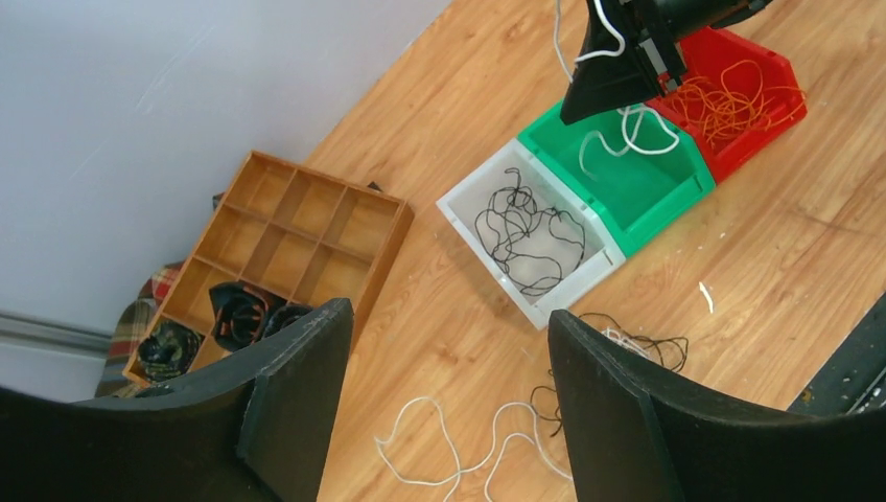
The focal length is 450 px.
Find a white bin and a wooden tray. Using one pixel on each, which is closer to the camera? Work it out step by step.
White bin: at (463, 203), depth ≈ 54.3 cm
Wooden tray: at (303, 235), depth ≈ 62.1 cm
Compare the depths: 54.3 < 62.1
Closer to the camera: white bin
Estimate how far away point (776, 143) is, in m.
0.493
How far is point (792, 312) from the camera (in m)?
0.432
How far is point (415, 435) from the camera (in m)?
0.518
